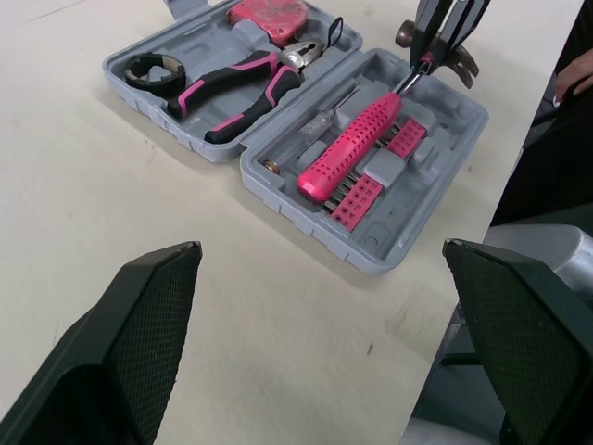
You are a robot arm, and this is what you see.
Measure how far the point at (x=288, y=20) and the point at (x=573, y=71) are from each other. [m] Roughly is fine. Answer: 0.88 m
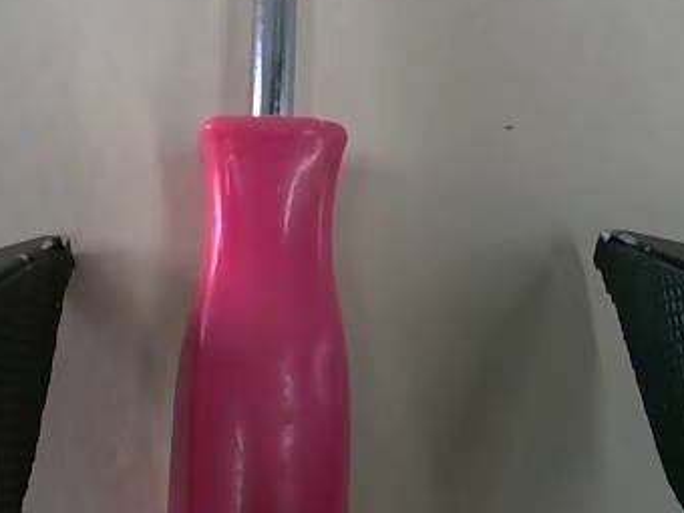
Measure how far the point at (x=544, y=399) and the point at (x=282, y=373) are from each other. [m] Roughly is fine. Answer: 0.04 m
